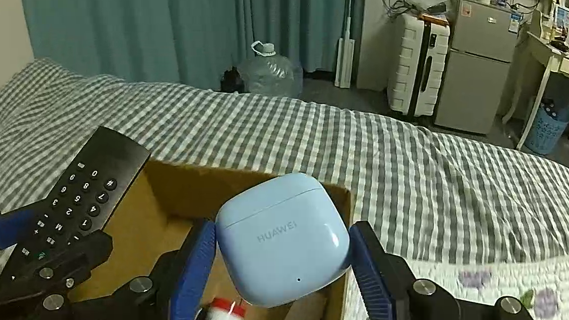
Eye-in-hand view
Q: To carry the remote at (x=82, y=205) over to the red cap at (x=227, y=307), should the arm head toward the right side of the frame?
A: yes
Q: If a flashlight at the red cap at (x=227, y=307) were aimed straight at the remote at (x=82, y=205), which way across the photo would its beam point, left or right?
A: left
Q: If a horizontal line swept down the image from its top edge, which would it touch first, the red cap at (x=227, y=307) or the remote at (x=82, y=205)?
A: the remote
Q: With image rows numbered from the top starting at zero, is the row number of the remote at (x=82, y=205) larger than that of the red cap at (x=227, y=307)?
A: no
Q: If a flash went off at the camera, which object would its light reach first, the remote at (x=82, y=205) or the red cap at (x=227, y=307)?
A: the remote
